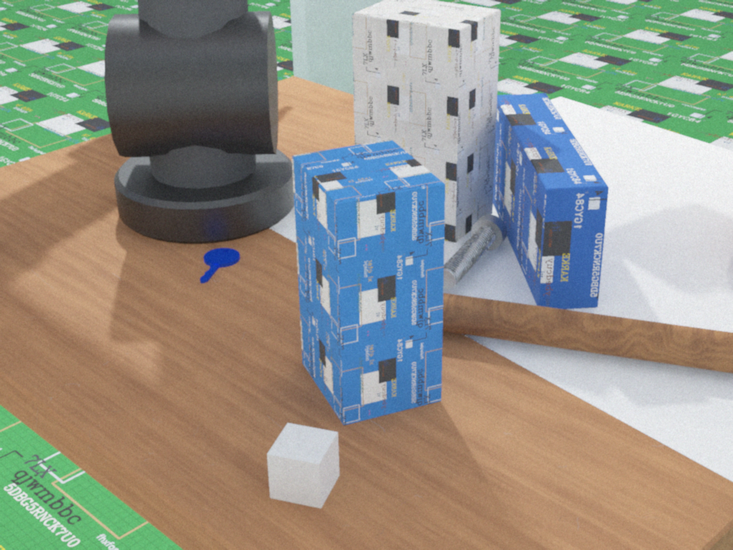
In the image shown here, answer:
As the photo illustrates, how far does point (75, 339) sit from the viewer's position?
2.408ft

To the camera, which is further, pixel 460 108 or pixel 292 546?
pixel 460 108

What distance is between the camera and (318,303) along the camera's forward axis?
25.31 inches

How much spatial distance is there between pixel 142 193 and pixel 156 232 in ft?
0.105

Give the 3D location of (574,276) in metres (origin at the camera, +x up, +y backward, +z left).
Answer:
(-0.001, -0.745, -0.139)

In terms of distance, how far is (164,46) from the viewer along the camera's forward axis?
32.11 inches

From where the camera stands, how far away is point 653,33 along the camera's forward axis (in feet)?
12.718

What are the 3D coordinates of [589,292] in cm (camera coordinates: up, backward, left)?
(-1.2, -75.2, -15.0)

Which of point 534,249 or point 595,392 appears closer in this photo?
point 595,392

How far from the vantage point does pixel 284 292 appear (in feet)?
2.580

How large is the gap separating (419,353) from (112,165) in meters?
0.463

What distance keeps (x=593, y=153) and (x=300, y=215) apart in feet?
1.445

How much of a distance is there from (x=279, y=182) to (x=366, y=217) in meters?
0.297

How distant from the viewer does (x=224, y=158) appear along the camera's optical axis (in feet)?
2.811

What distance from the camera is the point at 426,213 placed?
23.67 inches

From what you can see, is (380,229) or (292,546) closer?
(292,546)

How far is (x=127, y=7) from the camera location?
4.316 m
